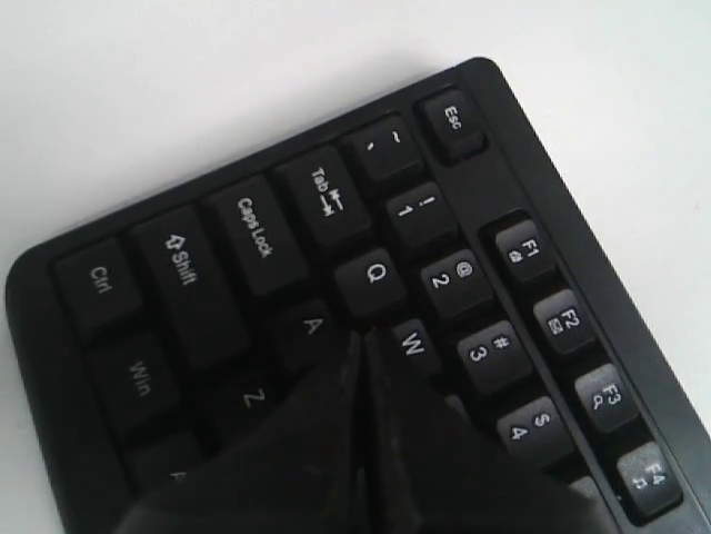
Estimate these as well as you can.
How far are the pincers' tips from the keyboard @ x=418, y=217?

About 4.5 cm.

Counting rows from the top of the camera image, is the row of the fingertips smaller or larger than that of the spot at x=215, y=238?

Larger.

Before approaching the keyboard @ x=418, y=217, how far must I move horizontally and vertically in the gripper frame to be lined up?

Right by 1.4 cm, up by 3.3 cm.

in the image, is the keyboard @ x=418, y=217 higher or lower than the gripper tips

Higher.

